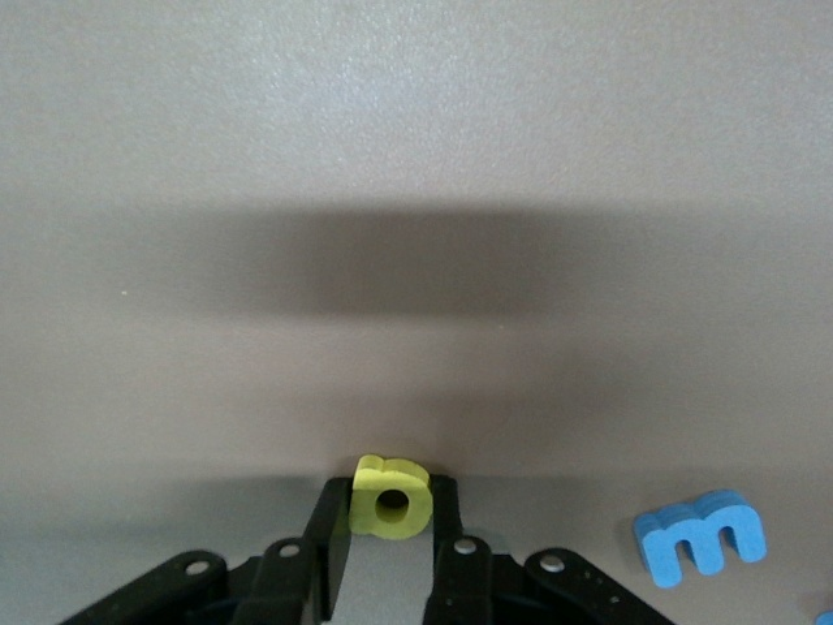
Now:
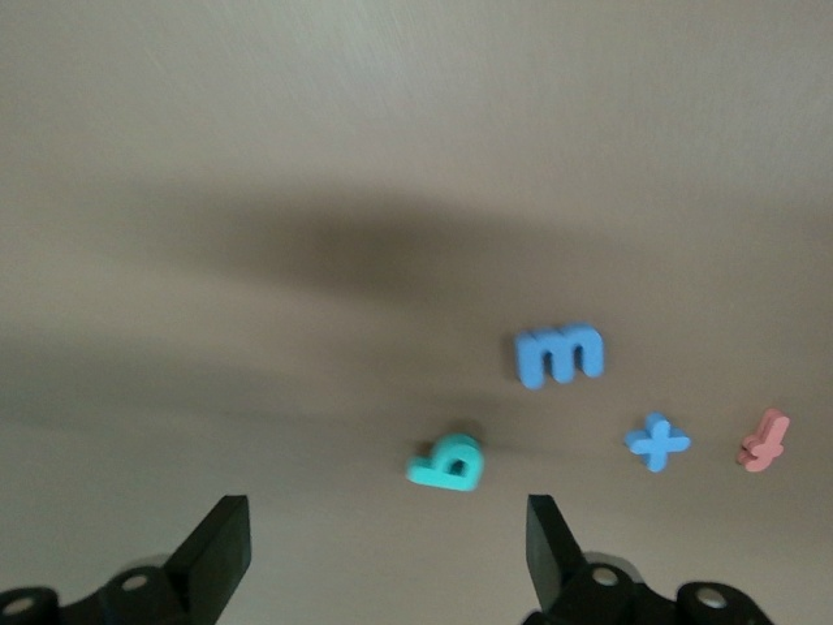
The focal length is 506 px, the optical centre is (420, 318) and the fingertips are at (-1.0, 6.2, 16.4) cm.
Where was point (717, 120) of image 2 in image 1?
out of view
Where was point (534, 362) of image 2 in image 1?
[665, 557]
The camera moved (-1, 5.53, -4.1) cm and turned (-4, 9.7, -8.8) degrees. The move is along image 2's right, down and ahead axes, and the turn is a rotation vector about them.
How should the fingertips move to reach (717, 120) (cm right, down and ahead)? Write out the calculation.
Same point in image 1: out of view, so can't triangulate
Depth by eye ≈ 19.4 cm
Right of the camera ≈ 11.5 cm
Down from the camera ≈ -7.7 cm
Offset = (right, down, depth) - fingertips = (11.5, -7.7, 19.4) - (-1.0, 6.2, 16.4) = (12.5, -13.9, 3.0) cm
Between the fingers? no
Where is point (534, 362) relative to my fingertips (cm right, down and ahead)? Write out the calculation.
Same point in image 1: (665, 557)
Lens distortion: small
With the camera's turn undone = (665, 557) rotated by (4, -9.7, 8.8) degrees = (529, 528)
Shift in y = 528 - 362 = 166 px
Pixels from centre = 528 - 318 = 210 px
Depth = (focal length · move down - pixels from centre · move ahead) / shift = (506 · 5.53 - 210 · (-4.1)) / 166 = (2798.18 - (-861)) / 166 = 3659.18 / 166 = 22.0 cm
Right of the camera = (x - centre x) · depth / focal length = (534 - 420) · 22.0 / 506 = 5.0 cm
Down from the camera = (y - centre y) · depth / focal length = (362 - 318) · 22.0 / 506 = 1.9 cm
Offset = (right, down, depth) - fingertips = (5.0, 1.9, 22.0) - (-1.0, 6.2, 16.4) = (6.0, -4.3, 5.6) cm
Between the fingers? no
